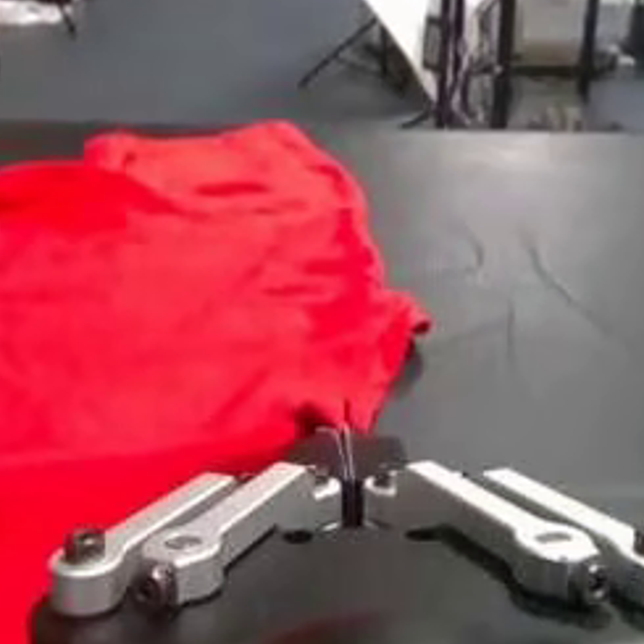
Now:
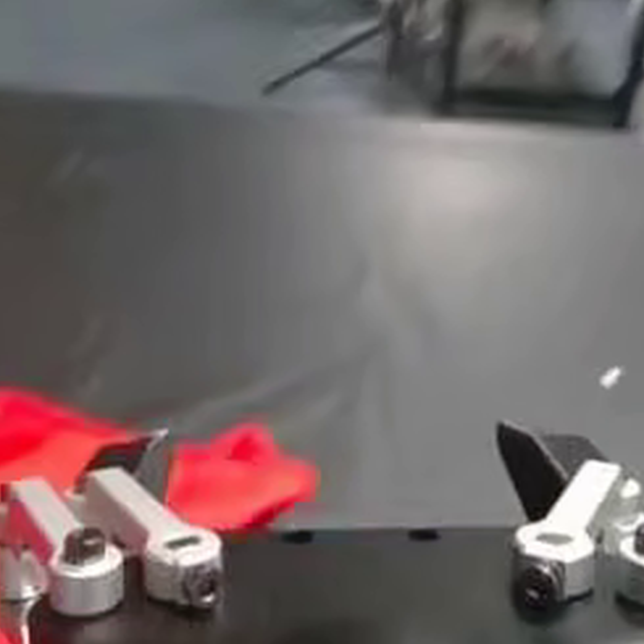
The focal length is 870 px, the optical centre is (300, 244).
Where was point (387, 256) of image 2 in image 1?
[498, 240]
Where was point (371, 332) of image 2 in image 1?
[494, 304]
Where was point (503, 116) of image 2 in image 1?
hidden
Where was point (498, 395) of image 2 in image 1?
out of view
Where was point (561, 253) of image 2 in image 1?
out of view
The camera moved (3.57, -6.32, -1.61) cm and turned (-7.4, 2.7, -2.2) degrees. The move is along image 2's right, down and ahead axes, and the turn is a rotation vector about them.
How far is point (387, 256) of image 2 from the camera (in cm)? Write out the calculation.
Same point in image 1: (498, 240)
Lens distortion: small
Without the rotation = (498, 240) rotated by (7.4, -2.7, 2.2) degrees = (459, 134)
Parallax in y = 134 - 256 = -122 px
Pixels from centre = 134 - 244 = -110 px
Depth = (focal length × move down - pixels from centre × move ahead) / parallax = (870 × (-6.32) - (-110) × (-1.61)) / (-122) = (-5498.4 - 177.1) / (-122) = -5675.5 / (-122) = 46.5 cm
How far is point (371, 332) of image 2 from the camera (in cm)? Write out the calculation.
Same point in image 1: (494, 304)
Lens distortion: small
Without the rotation = (494, 304) rotated by (7.4, -2.7, 2.2) degrees = (451, 198)
Parallax in y = 198 - 332 = -134 px
Pixels from centre = 198 - 244 = -46 px
Depth = (focal length × move down - pixels from centre × move ahead) / parallax = (870 × (-6.32) - (-46) × (-1.61)) / (-134) = (-5498.4 - 74.06) / (-134) = -5572.46 / (-134) = 41.6 cm
